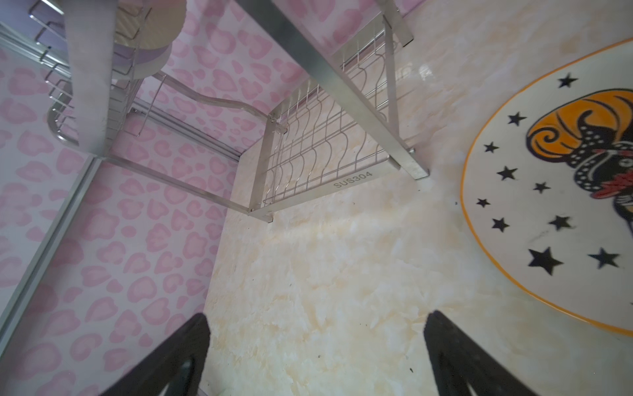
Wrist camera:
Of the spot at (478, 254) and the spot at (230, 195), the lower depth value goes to the spot at (478, 254).
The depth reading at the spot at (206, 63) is sixty-one centimetres.
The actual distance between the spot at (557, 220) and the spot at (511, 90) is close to fifteen centimetres.
